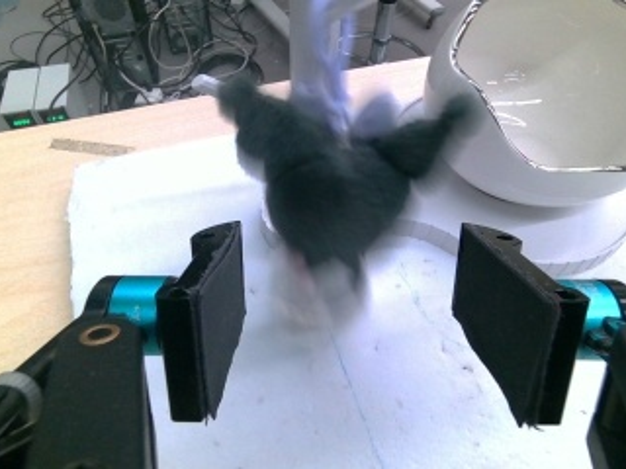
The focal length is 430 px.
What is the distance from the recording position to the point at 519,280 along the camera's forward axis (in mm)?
81

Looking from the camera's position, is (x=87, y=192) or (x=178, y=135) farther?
(x=178, y=135)

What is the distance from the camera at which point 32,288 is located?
257mm

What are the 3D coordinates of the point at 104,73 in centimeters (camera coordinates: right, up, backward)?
(-66.3, 51.4, -133.8)

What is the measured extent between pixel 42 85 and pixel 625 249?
4.603 feet

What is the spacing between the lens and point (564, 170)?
8.13 inches

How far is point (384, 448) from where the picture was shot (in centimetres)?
19.3

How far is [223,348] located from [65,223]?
25.5 cm

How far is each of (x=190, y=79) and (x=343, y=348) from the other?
145.4 cm

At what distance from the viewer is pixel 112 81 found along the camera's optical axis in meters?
1.351

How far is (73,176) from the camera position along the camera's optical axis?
289 millimetres

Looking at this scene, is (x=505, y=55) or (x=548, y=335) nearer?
(x=548, y=335)

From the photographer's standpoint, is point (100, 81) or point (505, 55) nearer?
point (505, 55)

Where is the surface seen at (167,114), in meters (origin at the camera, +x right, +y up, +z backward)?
(-0.123, 0.101, -0.356)

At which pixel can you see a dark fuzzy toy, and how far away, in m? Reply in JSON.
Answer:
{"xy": [331, 186], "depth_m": 0.136}

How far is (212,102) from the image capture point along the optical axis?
14.28 inches

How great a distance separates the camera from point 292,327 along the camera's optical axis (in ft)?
0.745

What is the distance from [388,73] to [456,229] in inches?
8.21
